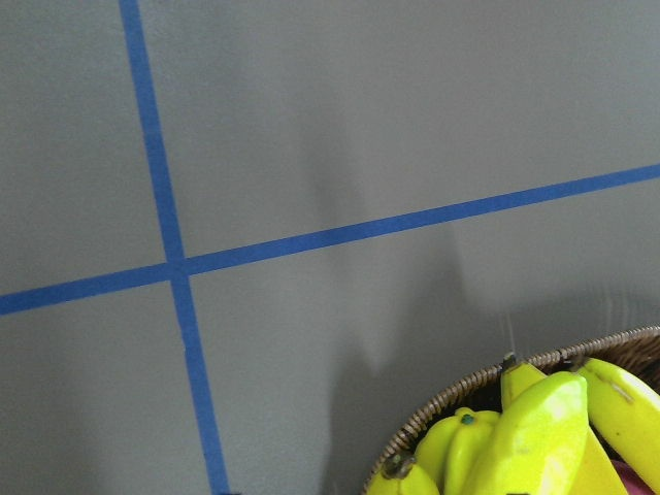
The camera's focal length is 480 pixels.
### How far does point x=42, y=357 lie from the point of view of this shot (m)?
0.251 meters

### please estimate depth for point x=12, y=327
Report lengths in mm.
248 millimeters

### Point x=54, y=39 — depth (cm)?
25.7 centimeters

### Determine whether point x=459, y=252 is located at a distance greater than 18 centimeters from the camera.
yes

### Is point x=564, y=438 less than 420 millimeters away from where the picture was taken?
yes

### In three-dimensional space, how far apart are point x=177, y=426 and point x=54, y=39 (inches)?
8.8 inches

